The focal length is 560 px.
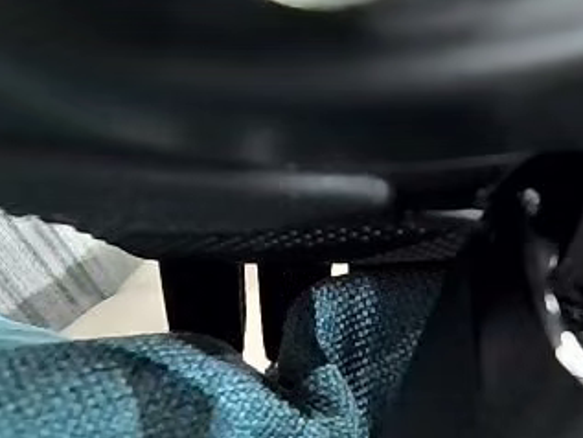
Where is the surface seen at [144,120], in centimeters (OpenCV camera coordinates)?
(-1.5, -1.0, 6.3)

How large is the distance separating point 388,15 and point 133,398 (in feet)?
0.192

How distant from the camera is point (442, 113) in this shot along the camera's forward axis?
0.201 ft

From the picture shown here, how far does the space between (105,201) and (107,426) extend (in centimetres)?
3.0

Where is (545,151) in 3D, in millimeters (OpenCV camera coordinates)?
(29, -8, 64)

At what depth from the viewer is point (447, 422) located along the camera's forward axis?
0.071 m

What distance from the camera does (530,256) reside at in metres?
0.066

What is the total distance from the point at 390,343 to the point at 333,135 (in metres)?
0.038

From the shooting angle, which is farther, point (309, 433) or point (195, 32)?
point (309, 433)

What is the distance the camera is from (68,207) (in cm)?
7.8

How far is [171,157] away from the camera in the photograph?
6.6cm

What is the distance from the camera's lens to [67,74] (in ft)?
0.201

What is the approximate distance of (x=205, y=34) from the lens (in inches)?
2.28

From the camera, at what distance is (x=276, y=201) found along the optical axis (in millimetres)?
73

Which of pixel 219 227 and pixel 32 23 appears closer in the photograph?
pixel 32 23

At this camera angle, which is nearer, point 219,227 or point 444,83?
point 444,83

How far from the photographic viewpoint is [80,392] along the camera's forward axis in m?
0.079

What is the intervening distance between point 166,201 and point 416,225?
0.111 feet

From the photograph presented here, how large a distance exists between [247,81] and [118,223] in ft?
0.111

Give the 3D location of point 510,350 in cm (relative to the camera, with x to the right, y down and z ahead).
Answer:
(2.7, 1.6, 6.4)

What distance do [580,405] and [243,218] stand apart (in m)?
0.048
